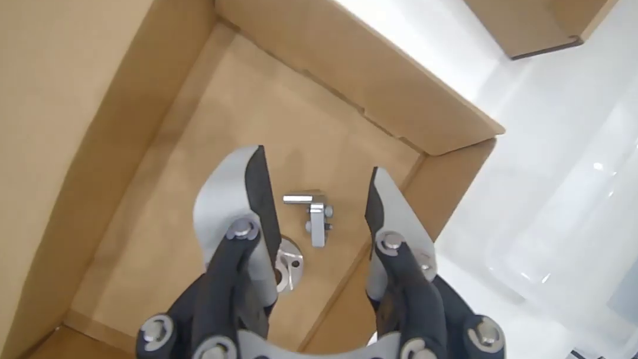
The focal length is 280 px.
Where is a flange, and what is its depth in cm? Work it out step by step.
Pixel: (289, 267)
Edge pixels: (289, 239), (289, 291)
Size in pixels = 291 - 239 = 52 px
Physical size ~ 4.7 cm
Depth = focal length * physical size / size in pixels = 280 * 4.7 / 52 = 25.3 cm
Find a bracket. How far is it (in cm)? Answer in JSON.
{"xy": [314, 217], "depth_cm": 22.8}
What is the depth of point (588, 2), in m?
0.192
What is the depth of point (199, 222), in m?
0.095
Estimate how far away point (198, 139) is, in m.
0.219
